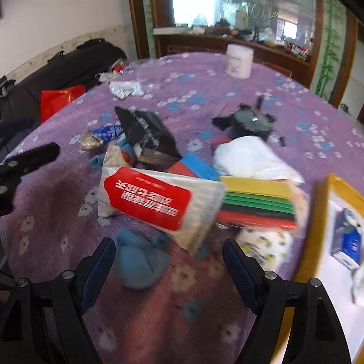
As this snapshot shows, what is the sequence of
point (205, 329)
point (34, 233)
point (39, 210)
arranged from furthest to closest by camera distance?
point (39, 210) → point (34, 233) → point (205, 329)

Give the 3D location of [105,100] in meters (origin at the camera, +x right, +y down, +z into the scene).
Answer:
(-0.185, -0.206, 0.360)

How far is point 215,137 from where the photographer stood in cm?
26.3

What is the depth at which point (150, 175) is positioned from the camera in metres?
0.15

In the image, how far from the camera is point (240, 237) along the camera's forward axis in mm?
143

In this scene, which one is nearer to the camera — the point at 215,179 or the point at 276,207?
the point at 276,207

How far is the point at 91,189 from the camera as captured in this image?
0.660 ft

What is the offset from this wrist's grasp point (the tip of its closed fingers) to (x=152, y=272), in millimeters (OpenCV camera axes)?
(-18, 40, 18)

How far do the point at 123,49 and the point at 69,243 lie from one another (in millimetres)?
1854

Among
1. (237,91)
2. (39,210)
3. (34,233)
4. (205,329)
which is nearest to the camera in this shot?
(205,329)

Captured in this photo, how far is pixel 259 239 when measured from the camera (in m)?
0.14

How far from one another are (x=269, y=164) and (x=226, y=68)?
0.46 metres

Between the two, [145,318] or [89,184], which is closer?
[145,318]

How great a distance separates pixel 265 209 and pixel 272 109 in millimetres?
312

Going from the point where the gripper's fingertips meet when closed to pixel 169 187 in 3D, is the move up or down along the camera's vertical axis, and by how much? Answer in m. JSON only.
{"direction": "up", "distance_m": 0.040}

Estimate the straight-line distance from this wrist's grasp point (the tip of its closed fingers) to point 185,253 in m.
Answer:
0.04

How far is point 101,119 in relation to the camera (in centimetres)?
30.9

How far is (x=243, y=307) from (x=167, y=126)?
0.28m

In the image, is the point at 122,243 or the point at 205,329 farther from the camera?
the point at 122,243

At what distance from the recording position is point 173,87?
0.39m

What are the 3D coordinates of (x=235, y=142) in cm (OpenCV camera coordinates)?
(6.0, -4.6, 18.6)

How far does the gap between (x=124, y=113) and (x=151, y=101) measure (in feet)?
0.48

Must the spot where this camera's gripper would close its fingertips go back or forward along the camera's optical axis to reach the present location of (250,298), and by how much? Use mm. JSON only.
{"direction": "back", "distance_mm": 61}

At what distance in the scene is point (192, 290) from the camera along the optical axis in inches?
5.35

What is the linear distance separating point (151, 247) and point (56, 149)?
0.428ft

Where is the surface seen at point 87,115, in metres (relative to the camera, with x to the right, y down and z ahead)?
(-0.209, -0.154, 0.323)

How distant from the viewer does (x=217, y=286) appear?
13.8 centimetres
